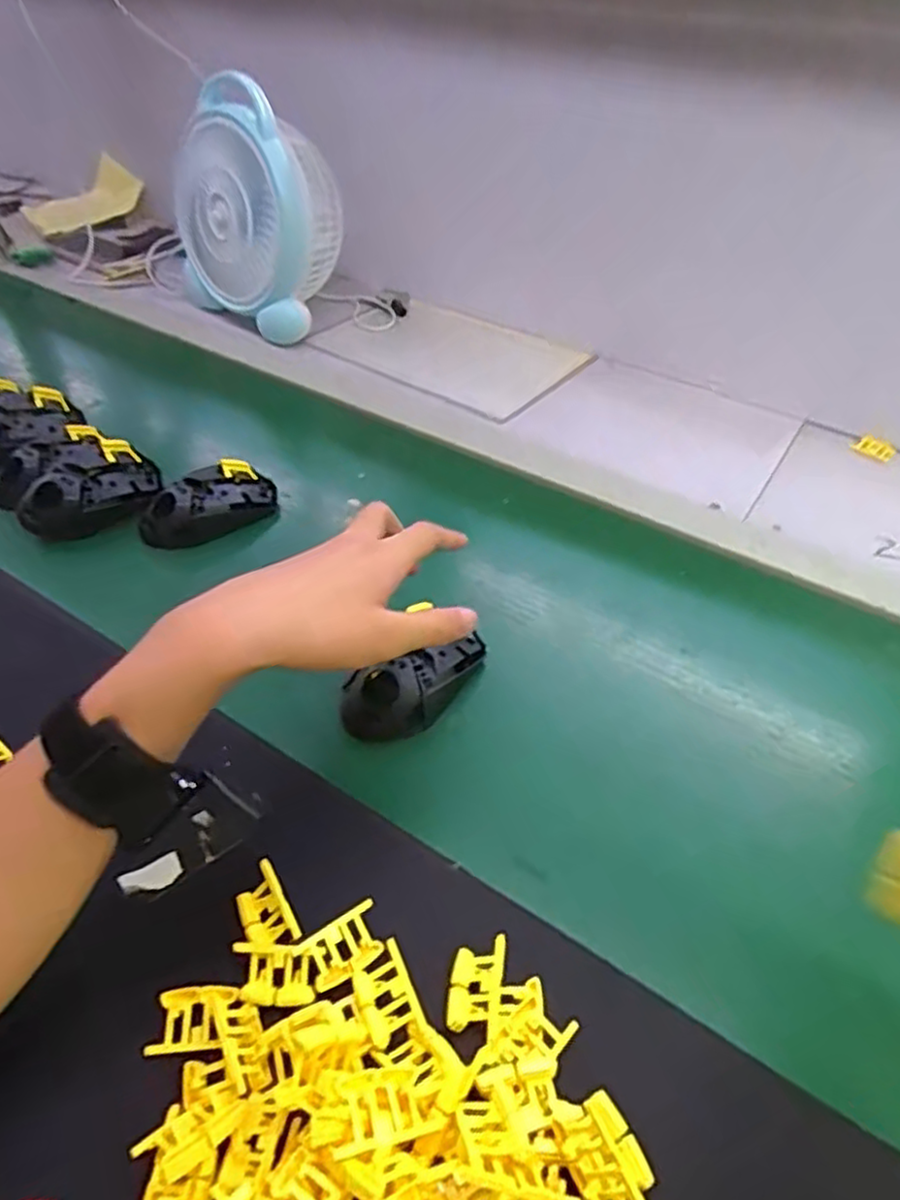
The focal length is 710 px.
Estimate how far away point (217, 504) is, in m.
0.596
